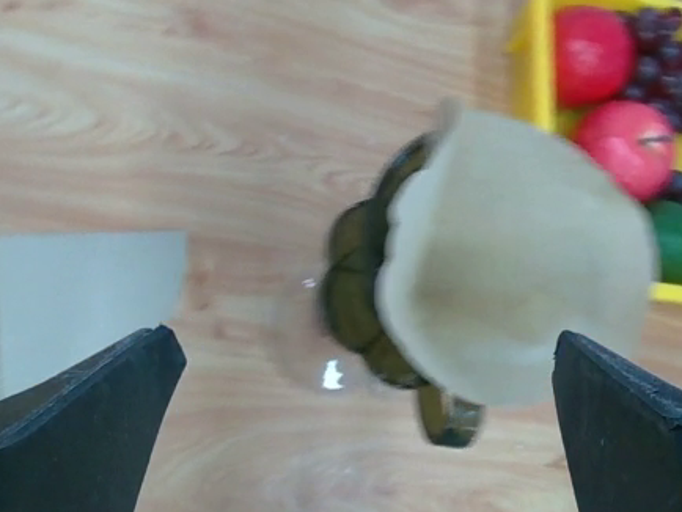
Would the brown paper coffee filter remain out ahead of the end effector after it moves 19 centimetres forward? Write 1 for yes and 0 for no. 0
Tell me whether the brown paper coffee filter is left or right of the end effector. right
